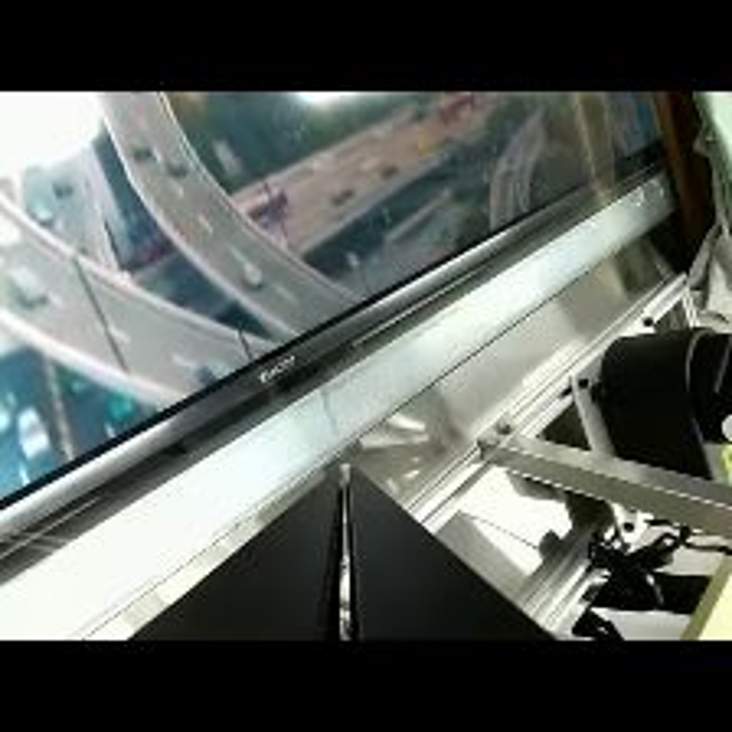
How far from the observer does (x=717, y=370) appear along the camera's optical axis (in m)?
0.57

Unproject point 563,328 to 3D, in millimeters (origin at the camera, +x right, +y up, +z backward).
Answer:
(184, 42, -648)

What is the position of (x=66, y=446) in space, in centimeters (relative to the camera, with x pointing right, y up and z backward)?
(-12.9, -3.2, -36.9)

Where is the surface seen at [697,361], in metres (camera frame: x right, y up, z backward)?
(0.269, 0.013, -0.592)

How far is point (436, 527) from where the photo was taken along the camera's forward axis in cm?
50.3

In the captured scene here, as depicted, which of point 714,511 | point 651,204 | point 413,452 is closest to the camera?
point 714,511

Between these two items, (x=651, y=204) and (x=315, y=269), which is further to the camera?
(x=651, y=204)

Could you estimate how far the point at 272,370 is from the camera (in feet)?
1.48

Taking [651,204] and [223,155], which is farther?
[651,204]

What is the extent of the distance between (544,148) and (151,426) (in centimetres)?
42.8

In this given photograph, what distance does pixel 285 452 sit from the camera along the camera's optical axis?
437mm

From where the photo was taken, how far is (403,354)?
50.6 cm

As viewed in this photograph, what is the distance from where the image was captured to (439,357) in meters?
0.53

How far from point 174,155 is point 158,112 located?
23 millimetres

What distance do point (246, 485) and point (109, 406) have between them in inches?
3.27

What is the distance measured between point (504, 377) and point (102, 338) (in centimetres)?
31.1

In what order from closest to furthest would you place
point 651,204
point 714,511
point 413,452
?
1. point 714,511
2. point 413,452
3. point 651,204

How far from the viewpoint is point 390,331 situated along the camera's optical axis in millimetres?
516

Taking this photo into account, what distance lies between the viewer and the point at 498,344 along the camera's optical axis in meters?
0.58

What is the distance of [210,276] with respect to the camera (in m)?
0.43

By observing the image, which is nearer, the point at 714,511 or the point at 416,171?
the point at 714,511

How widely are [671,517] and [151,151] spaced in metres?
0.33

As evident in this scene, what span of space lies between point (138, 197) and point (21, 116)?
6.6 centimetres
